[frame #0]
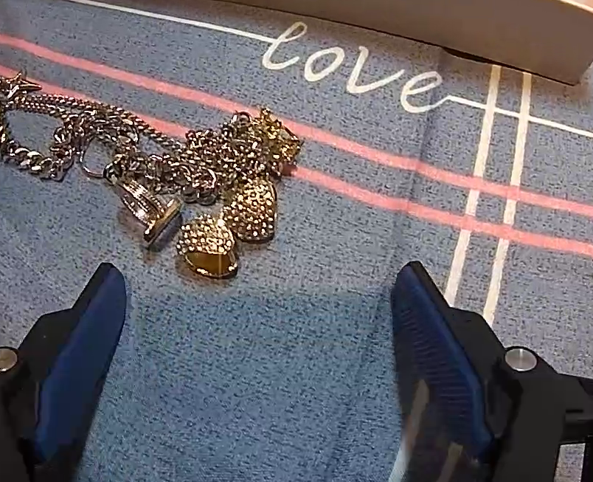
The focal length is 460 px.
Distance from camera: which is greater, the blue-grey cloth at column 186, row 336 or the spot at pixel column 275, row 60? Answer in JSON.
{"estimate": "spot at pixel column 275, row 60"}
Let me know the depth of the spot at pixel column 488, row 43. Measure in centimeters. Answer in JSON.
{"estimate_cm": 14.5}
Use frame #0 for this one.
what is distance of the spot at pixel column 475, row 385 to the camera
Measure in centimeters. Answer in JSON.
{"estimate_cm": 7.7}
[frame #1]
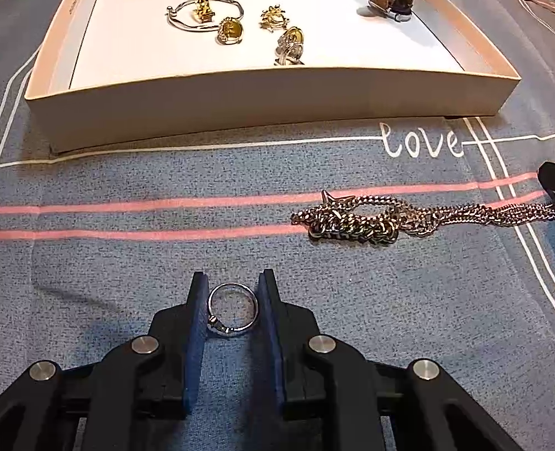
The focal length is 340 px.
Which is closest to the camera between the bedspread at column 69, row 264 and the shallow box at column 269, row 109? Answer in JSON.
{"estimate": "bedspread"}
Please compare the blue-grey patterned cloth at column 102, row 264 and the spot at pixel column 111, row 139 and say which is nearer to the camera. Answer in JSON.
{"estimate": "blue-grey patterned cloth at column 102, row 264"}
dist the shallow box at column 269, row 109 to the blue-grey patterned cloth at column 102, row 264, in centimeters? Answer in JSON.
{"estimate_cm": 10.5}
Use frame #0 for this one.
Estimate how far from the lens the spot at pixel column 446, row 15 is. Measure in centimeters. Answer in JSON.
{"estimate_cm": 13.8}
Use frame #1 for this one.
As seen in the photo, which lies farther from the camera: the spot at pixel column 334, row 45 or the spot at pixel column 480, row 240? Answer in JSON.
{"estimate": "spot at pixel column 334, row 45"}
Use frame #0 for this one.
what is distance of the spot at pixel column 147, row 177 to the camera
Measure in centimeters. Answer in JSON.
{"estimate_cm": 13.5}
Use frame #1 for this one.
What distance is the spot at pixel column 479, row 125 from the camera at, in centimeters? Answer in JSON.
{"estimate_cm": 20.2}
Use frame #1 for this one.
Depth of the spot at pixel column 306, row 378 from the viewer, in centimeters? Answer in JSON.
{"estimate_cm": 7.4}
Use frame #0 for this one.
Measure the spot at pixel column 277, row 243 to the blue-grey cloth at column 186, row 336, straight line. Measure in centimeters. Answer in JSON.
{"estimate_cm": 3.7}
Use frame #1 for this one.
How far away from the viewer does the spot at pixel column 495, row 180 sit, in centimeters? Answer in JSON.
{"estimate_cm": 18.2}
